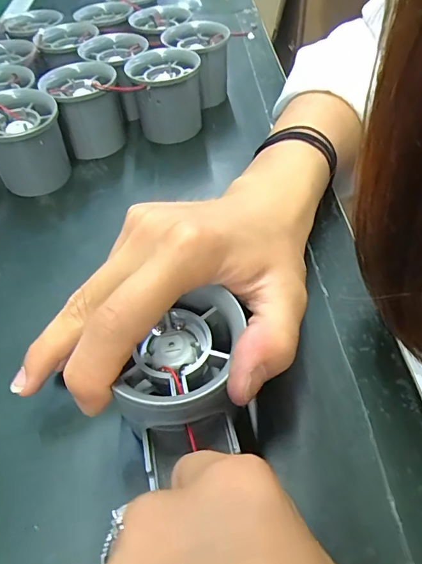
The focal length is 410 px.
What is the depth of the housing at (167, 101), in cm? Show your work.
Edge pixels: (163, 47), (163, 144)
Actual size: about 7.6 cm
Size in pixels = 144 - 47 = 97 px
Depth = focal length * actual size / size in pixels = 410 * 7.6 / 97 = 32.1 cm
